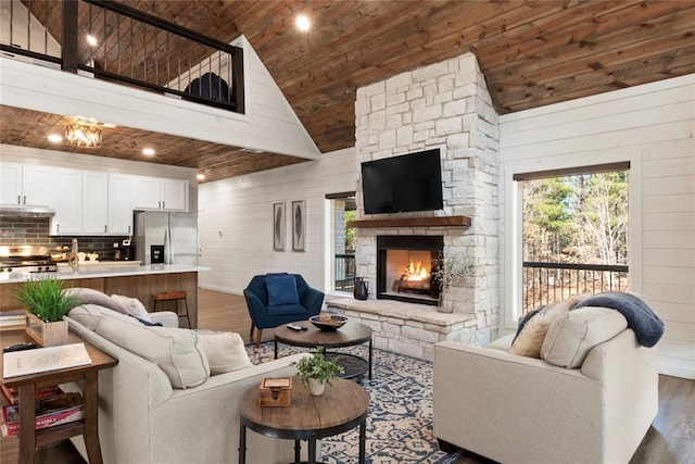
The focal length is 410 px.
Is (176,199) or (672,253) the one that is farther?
(176,199)

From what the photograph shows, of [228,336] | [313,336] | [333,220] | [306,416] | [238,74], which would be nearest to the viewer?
[306,416]

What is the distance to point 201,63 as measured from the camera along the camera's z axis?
687 cm

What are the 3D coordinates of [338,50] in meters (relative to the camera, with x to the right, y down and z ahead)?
(-0.12, -2.31, 5.23)

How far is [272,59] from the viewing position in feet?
19.5

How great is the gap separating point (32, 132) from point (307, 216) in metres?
4.11

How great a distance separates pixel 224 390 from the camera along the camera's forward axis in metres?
1.89

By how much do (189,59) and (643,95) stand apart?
624cm

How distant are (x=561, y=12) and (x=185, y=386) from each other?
14.0 feet

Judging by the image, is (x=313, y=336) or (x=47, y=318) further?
(x=313, y=336)

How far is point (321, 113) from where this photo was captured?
627 centimetres

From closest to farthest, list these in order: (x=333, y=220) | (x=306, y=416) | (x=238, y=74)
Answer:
1. (x=306, y=416)
2. (x=238, y=74)
3. (x=333, y=220)

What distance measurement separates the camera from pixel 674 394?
11.0 ft

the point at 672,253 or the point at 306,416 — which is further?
the point at 672,253

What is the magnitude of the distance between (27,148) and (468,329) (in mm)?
6604

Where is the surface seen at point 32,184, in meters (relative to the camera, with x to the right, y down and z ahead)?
(-4.55, -0.69, 5.94)

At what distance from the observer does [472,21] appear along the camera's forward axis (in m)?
4.21

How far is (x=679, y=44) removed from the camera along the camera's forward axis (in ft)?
11.8

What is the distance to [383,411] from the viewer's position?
3.06 meters

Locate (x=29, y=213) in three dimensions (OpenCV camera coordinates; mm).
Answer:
(-4688, -272, 6070)

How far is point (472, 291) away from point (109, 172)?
5978 millimetres

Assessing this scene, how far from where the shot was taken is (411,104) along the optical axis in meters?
5.17

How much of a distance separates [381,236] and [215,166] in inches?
156
